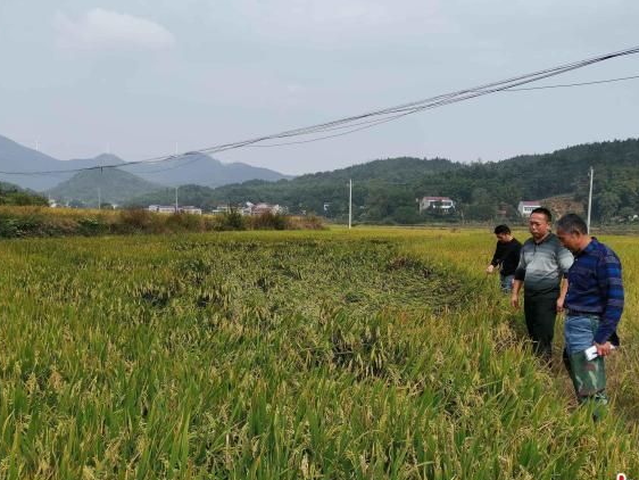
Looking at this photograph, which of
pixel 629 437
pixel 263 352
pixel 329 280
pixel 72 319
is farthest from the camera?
pixel 329 280

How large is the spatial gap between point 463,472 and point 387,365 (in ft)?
5.05

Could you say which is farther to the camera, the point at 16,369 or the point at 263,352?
the point at 263,352

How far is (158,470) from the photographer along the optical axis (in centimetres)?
172

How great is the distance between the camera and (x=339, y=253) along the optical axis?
14130 mm

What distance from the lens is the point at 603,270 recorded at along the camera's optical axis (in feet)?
9.22

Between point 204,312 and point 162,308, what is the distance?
85 centimetres

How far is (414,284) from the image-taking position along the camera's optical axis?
818cm

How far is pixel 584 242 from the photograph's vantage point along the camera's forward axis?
2.91 m

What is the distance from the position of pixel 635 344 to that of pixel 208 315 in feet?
14.3

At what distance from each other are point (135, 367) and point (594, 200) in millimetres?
84879

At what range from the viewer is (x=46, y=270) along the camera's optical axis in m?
7.55

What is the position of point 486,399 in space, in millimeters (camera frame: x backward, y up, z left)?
(-2660, -1017, -1058)

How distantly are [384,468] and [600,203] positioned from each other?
82.4 m

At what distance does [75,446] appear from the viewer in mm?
1715

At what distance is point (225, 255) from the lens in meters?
12.2

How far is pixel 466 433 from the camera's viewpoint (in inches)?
84.6

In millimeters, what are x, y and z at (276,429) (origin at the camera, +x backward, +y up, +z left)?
(-1826, -803, 178)

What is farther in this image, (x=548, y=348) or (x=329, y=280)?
(x=329, y=280)

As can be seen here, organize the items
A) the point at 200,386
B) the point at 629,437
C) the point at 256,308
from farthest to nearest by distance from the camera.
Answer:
the point at 256,308, the point at 200,386, the point at 629,437

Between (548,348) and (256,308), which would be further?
(256,308)

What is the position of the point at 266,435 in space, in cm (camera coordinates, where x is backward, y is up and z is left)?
(-182, -83, 22)

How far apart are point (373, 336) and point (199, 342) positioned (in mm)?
1532
